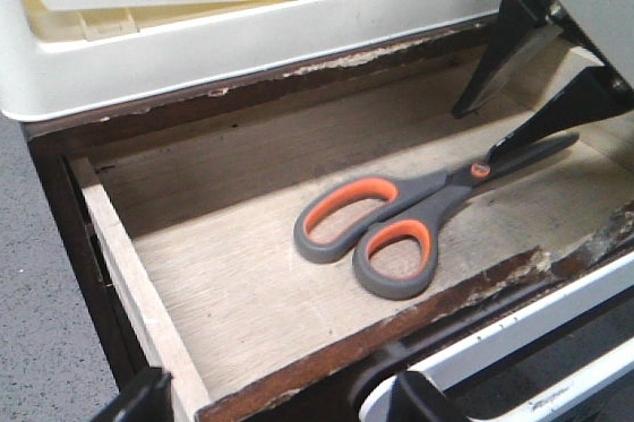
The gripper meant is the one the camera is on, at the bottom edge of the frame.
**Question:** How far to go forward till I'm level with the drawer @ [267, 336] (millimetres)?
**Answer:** 132 mm.

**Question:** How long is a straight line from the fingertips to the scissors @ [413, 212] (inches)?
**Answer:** 8.3 in.

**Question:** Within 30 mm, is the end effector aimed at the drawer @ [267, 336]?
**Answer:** No.

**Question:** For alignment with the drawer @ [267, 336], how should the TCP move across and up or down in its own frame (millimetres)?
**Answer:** Left 5 mm / down 57 mm.

